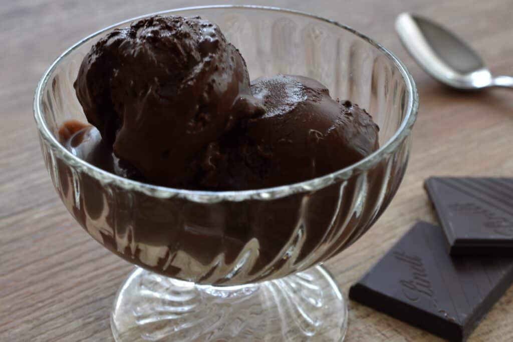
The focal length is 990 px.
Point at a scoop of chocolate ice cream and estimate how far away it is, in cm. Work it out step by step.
Location: (165, 94)
Endpoints: (75, 90), (257, 101)
Span in pixels = √((257 − 75)² + (101 − 90)²) = 182 px
True span ≈ 5.0 cm
Depth = focal length × true span / span in pixels = 990 × 5.0 / 182 = 27.2 cm
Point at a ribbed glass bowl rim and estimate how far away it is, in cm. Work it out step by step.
Location: (230, 195)
Endpoints: (42, 133), (412, 124)
Span in pixels = √((412 − 42)² + (133 − 124)²) = 370 px
True span ≈ 9.6 cm
Depth = focal length × true span / span in pixels = 990 × 9.6 / 370 = 25.7 cm
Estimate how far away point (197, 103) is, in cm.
27.1
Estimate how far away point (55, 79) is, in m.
0.31
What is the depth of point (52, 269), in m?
0.34
